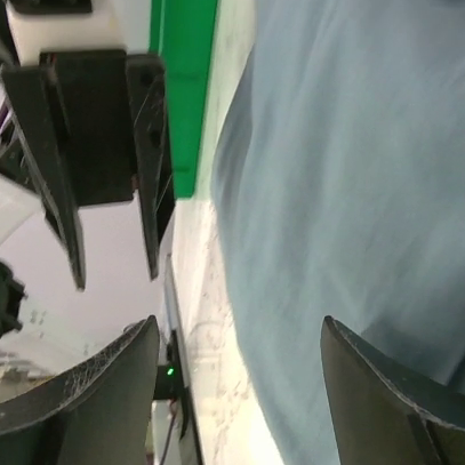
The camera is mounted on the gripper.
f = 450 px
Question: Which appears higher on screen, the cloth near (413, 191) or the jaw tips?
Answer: the cloth near (413, 191)

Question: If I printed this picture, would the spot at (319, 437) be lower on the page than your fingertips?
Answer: yes

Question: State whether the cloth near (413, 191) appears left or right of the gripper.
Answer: right

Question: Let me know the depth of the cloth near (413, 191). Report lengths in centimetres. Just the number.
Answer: 12

